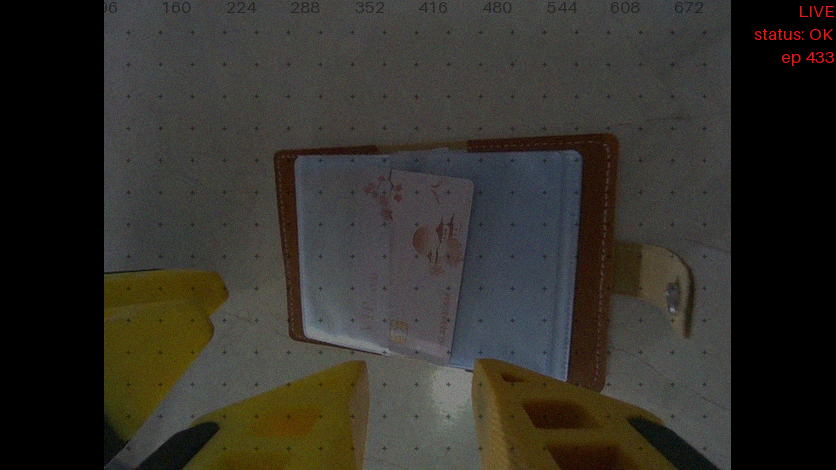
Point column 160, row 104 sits 9.4 in from the camera.
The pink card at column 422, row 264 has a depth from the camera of 6.8 in.
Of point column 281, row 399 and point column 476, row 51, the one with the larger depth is point column 476, row 51.
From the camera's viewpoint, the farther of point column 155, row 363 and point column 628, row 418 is point column 155, row 363.
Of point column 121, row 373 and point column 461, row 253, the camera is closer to point column 121, row 373.
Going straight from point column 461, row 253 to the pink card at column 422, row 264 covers 0.7 in.
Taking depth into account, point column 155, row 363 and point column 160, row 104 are 7.6 in apart.
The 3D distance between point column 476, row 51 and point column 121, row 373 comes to 6.6 in.
